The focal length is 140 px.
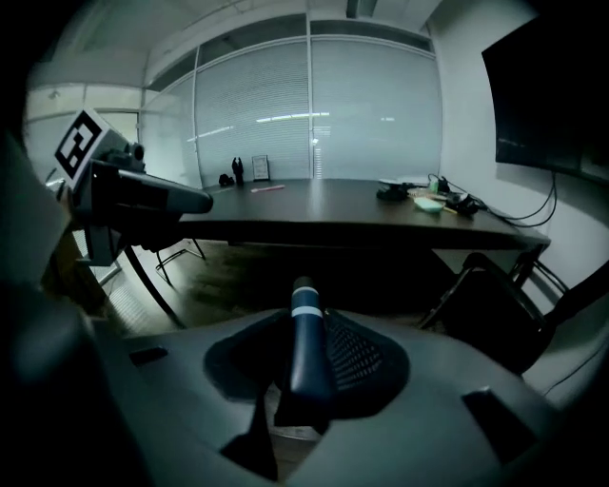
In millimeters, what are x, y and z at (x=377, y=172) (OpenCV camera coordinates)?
(655, -629, 1182)

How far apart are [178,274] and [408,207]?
5.815 ft

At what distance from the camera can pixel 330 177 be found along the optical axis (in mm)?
1275

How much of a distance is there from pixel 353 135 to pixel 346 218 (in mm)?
1227

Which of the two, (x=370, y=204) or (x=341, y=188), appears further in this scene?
(x=341, y=188)

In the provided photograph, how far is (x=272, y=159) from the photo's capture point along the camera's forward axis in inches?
49.64

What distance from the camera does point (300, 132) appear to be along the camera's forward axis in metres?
1.125

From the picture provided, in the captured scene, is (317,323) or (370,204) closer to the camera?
(317,323)

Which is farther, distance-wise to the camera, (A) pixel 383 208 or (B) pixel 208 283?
(B) pixel 208 283

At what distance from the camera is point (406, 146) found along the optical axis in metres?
1.016

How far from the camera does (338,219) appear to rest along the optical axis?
0.920 feet

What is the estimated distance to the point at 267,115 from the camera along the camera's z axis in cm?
107.1

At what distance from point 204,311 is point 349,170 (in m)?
1.646

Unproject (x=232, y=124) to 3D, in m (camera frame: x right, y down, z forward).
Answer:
(-0.745, -1.176, 1.121)

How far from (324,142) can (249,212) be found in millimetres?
1177

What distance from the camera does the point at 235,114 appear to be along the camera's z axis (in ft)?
3.521

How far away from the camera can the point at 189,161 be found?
132.0 centimetres

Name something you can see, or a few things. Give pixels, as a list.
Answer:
- dark blue pen-like stick (304,357)
